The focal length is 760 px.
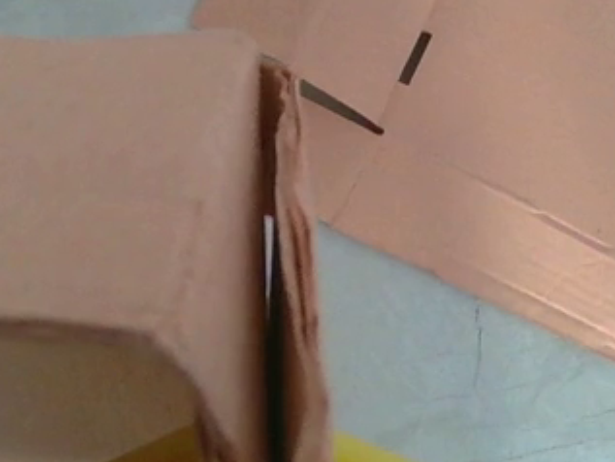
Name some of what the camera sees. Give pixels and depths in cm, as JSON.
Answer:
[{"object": "flat blank", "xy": [606, 80], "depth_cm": 29.0}]

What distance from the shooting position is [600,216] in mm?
297

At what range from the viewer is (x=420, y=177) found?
0.27 meters

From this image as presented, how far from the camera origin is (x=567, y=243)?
0.969 ft

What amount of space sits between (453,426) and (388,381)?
0.03 metres

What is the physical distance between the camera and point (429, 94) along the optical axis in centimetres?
26.9

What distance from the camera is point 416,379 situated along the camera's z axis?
0.29 meters

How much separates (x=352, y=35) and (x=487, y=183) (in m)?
0.08

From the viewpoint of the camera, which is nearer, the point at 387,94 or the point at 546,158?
the point at 387,94

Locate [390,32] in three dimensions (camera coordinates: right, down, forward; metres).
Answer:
(0.028, -0.067, 0.257)

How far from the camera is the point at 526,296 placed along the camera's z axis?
0.30 m

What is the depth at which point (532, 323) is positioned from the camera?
0.996 feet

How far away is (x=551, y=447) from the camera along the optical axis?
1.022 ft

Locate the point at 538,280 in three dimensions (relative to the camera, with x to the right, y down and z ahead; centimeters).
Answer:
(8.6, 1.8, 29.7)

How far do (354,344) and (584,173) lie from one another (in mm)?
107

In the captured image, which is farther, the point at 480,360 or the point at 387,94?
the point at 480,360

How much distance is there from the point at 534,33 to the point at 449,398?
0.14 m

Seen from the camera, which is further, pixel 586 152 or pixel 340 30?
pixel 586 152
